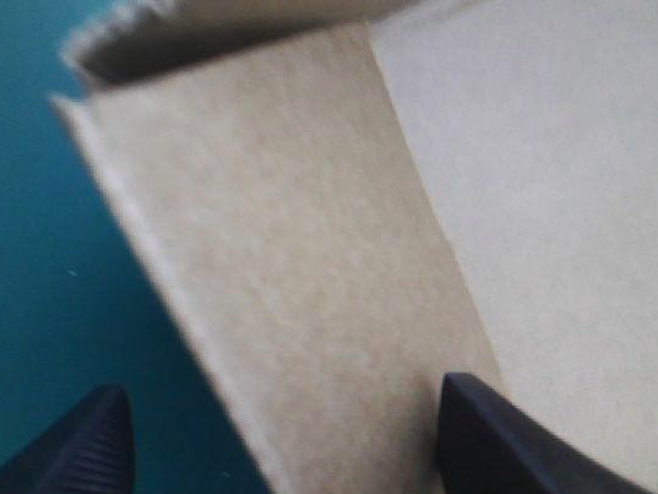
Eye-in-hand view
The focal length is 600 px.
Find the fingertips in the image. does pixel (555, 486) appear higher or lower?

lower

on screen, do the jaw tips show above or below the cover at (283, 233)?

below

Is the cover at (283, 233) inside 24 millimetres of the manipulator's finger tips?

no

